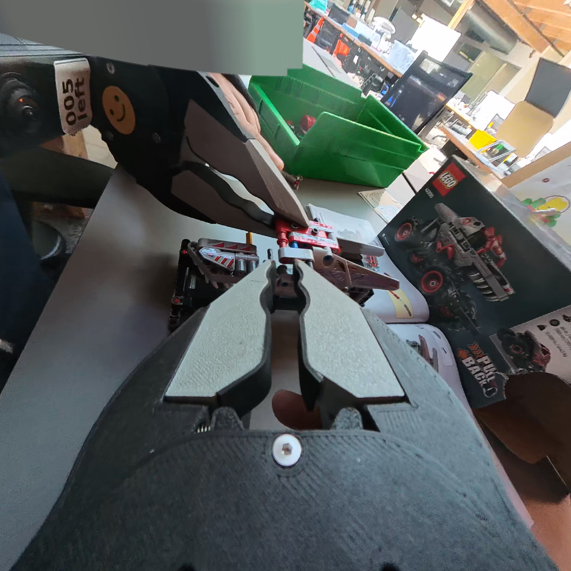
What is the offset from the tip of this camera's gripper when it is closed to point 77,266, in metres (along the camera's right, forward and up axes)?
(-0.158, 0.030, 0.000)

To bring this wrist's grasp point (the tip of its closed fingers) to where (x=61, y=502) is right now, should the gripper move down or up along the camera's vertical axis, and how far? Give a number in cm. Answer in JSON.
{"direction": "down", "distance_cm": 5.6}

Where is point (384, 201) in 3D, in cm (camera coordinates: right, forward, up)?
(20.6, 49.5, 17.3)

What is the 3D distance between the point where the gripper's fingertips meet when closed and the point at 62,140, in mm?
1066

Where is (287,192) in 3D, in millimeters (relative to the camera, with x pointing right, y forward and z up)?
(1, 157, 61)

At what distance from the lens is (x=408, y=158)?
465mm

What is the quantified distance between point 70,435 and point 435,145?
6.352 m

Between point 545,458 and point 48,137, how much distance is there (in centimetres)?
51.4

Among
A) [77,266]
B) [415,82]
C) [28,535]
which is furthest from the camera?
[415,82]

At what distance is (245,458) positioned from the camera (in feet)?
0.159

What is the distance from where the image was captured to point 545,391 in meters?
0.263

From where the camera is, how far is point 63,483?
0.121 meters

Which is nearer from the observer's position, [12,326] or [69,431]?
[69,431]

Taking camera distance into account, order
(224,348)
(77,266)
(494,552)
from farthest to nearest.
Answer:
(77,266), (224,348), (494,552)

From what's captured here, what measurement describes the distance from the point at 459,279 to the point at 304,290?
257mm

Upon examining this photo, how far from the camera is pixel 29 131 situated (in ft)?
0.396

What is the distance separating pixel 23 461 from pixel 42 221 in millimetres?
1179

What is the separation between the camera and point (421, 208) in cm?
32.5

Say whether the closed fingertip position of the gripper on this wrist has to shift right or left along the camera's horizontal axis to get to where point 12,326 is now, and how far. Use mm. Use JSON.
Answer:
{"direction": "left", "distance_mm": 208}

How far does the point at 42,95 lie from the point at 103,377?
15.7 cm

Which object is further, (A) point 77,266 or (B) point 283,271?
(A) point 77,266

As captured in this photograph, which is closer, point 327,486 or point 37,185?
point 327,486

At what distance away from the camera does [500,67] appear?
4.873 m

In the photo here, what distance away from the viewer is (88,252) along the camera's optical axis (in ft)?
0.630

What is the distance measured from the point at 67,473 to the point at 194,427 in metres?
0.128

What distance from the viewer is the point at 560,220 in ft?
1.040

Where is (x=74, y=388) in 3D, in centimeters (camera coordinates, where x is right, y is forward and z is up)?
(-12.6, 14.2, -6.1)
